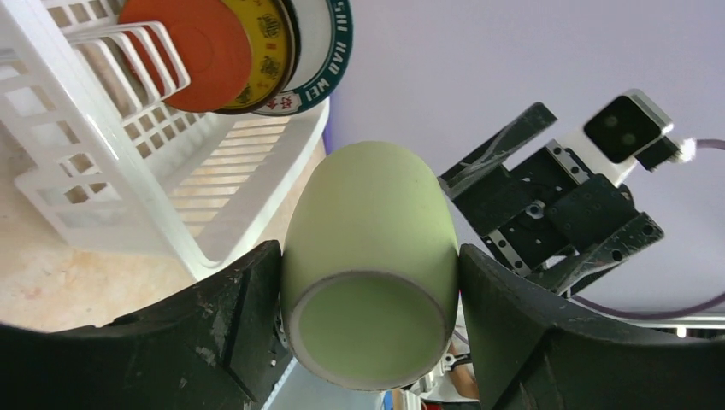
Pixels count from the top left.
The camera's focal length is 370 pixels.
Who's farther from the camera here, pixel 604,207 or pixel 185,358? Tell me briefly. Looks like pixel 604,207.
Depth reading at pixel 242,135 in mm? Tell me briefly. Its depth is about 440 mm.
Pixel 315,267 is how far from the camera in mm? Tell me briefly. 120 mm.
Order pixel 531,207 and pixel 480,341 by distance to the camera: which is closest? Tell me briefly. It looks like pixel 480,341 is nearer.
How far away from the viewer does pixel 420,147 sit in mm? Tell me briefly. 829 mm.
